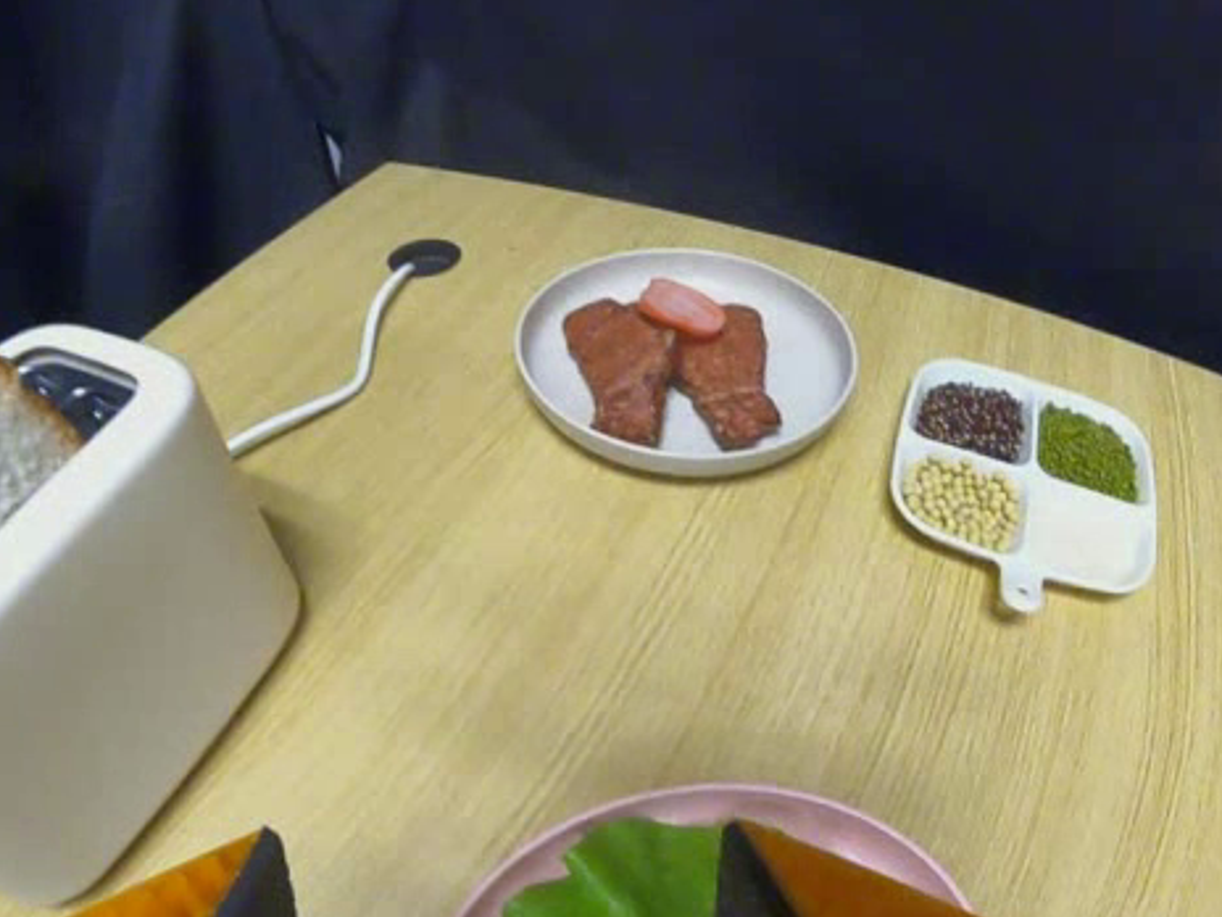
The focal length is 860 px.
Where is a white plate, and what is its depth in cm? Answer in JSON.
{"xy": [804, 330], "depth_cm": 51.1}
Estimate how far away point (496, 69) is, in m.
0.81
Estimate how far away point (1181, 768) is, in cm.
28.7
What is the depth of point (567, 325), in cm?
52.8
